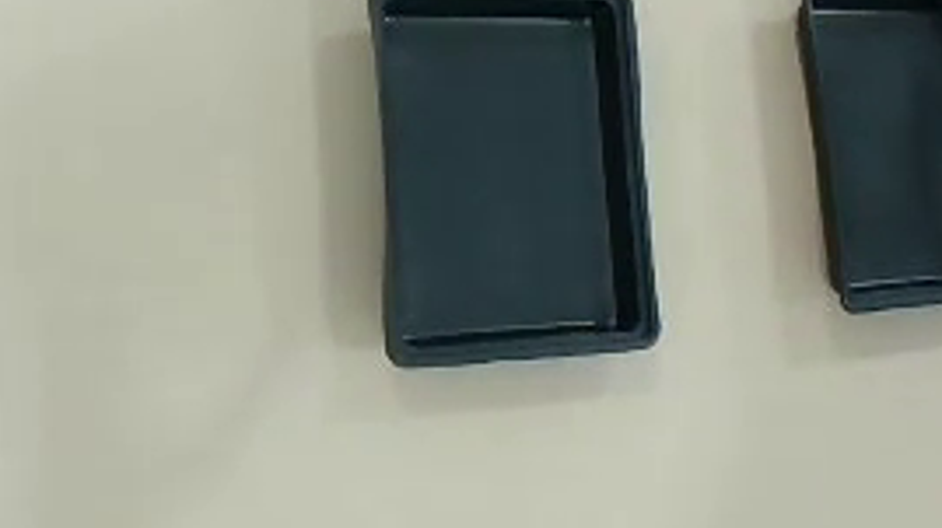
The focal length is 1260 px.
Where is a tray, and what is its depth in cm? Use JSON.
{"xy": [509, 75], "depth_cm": 64.7}
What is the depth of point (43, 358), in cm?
56.5
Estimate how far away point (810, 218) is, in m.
0.699
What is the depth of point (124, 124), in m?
0.586
